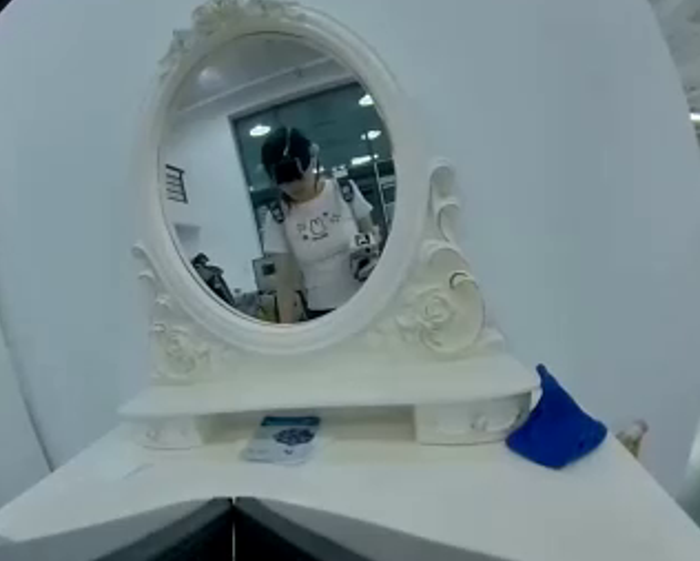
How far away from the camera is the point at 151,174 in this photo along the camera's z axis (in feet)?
1.959

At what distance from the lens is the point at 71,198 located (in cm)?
63.5

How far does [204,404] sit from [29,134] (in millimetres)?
907

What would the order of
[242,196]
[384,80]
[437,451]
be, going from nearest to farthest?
1. [437,451]
2. [384,80]
3. [242,196]

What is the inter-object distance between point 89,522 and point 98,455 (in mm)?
227

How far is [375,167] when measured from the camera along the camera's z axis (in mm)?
604

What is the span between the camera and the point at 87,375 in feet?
2.236

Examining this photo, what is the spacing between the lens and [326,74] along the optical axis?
588 millimetres

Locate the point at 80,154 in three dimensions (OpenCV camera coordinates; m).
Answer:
(-0.617, -0.340, 0.623)

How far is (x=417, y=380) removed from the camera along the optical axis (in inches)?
21.11

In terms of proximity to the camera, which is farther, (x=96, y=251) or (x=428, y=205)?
(x=96, y=251)

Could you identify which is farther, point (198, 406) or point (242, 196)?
point (242, 196)

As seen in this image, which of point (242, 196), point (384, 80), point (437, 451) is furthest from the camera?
point (242, 196)

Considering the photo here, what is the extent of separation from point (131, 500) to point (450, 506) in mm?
458

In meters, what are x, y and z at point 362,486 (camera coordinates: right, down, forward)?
(0.031, 0.275, 0.416)

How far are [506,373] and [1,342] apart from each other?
1.345 meters

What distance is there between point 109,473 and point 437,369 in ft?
2.006

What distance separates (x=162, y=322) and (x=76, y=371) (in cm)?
39.1

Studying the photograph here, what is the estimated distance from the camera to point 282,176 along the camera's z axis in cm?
61.8

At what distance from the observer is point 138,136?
579 millimetres

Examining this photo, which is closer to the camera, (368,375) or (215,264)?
(368,375)

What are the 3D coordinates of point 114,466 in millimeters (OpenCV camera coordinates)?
(-417, 346, 450)

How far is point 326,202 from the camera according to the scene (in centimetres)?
61.9
